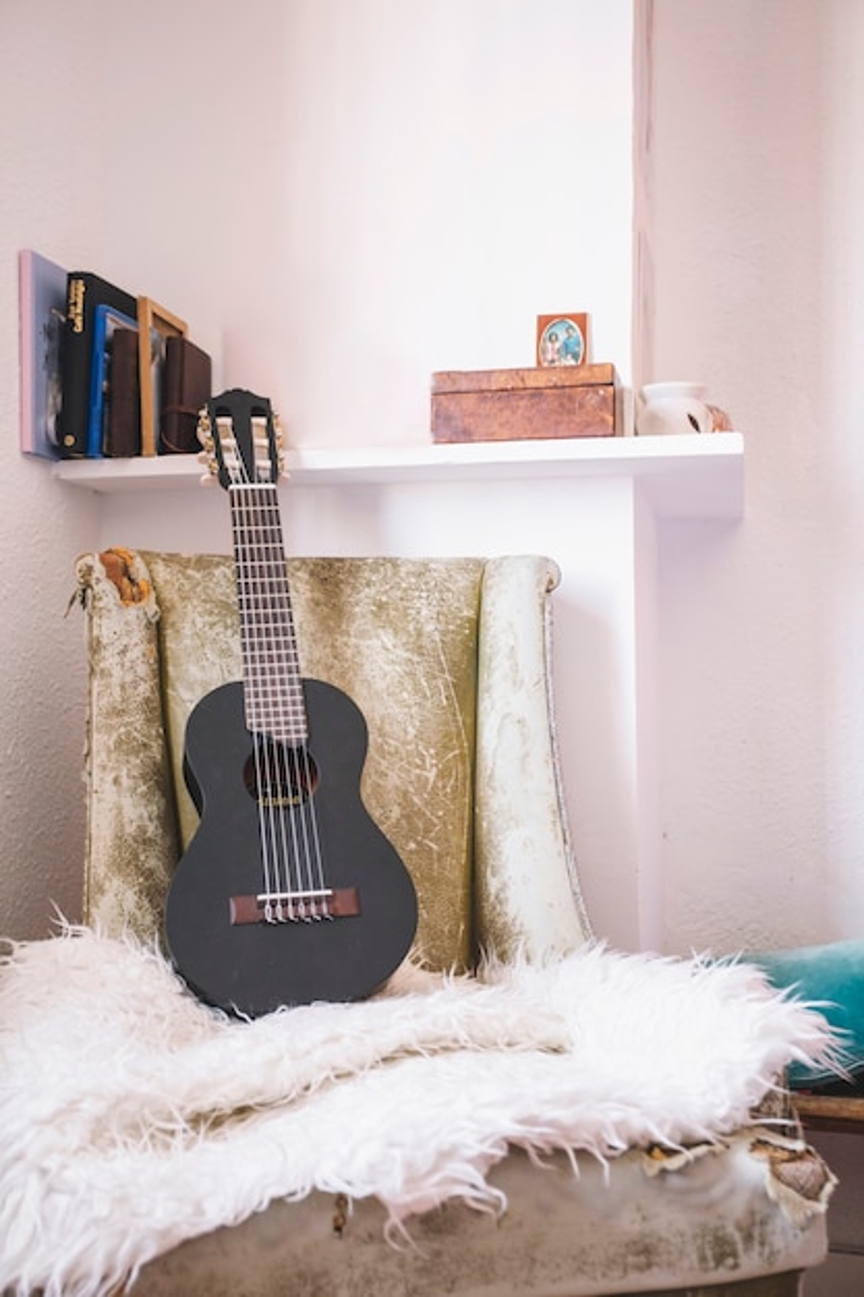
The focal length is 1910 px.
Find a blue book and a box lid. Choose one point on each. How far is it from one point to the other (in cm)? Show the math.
Blue book: pixel (102, 376), depth ≈ 236.9 cm
Box lid: pixel (523, 378), depth ≈ 229.2 cm
Offset across the image ≈ 51.8 cm
Depth offset = 236.9 - 229.2 = 7.7 cm
Distance = √(offset across the image² + depth offset²) = √(51.8² + 7.7²) = 52.4 cm
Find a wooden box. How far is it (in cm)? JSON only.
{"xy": [525, 402], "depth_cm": 229.6}
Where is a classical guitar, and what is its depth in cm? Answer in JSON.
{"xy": [278, 788], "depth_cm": 208.1}
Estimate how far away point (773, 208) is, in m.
2.760
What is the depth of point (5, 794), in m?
2.291
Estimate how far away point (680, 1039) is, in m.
1.791
